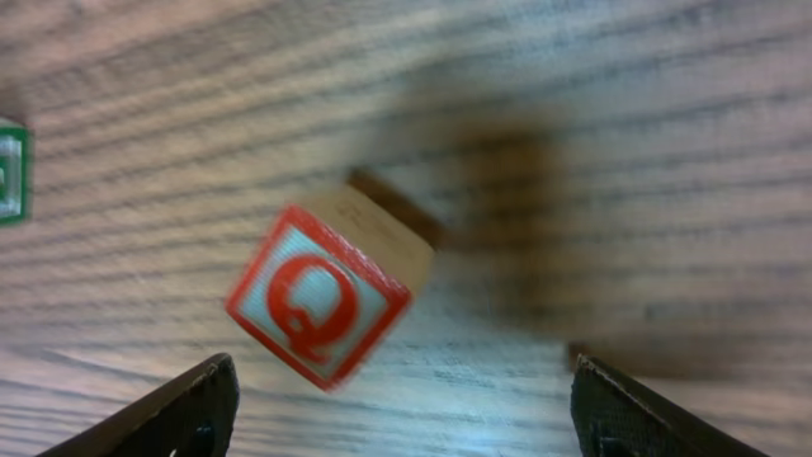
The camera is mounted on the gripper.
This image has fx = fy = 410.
- Do you know how wide the red-lettered block is?
- I'd estimate 2.9 centimeters.
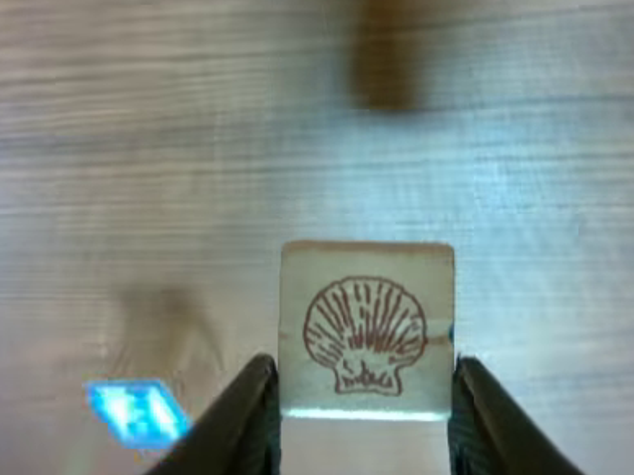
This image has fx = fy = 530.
- Do you know how wide the pale shell block is?
- I'd estimate 2.8 centimeters.
